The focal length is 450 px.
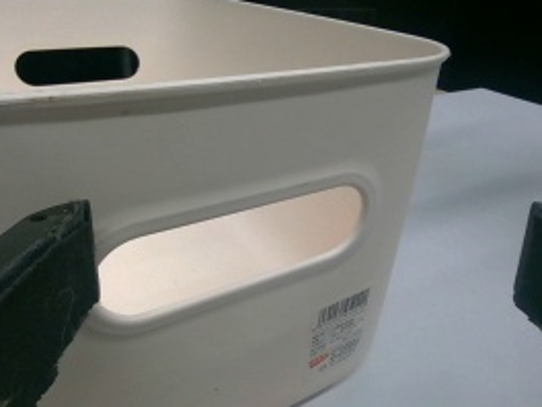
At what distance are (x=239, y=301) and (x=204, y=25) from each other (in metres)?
0.238

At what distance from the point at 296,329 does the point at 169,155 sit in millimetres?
93

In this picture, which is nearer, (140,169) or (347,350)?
(140,169)

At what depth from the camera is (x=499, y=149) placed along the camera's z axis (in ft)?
1.621

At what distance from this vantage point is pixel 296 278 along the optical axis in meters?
0.154

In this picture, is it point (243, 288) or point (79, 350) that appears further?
point (243, 288)

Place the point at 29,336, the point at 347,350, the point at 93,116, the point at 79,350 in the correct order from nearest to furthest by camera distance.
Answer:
the point at 29,336
the point at 93,116
the point at 79,350
the point at 347,350

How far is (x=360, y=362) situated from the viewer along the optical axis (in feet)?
0.701

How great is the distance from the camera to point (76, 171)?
9.7cm

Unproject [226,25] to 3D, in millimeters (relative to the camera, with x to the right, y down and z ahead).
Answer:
(-30, -119, 294)

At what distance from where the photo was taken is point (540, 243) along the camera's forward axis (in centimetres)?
7.9

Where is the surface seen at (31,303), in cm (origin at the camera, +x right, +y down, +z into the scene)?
(-3.5, 1.5, 6.6)

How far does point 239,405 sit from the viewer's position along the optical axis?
0.173 meters

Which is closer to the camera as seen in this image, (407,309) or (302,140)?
(302,140)

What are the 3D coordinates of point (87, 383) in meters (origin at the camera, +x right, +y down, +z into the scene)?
(-0.052, 0.051, 0.128)

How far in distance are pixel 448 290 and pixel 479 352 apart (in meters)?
0.049

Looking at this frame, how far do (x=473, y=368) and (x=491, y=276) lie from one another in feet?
0.287

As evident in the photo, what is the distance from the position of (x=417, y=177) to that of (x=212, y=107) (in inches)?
13.71

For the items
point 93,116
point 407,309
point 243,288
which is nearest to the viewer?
point 93,116

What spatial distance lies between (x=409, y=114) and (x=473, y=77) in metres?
1.276

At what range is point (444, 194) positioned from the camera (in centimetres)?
39.1

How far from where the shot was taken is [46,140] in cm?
9.1

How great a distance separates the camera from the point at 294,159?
0.129 m
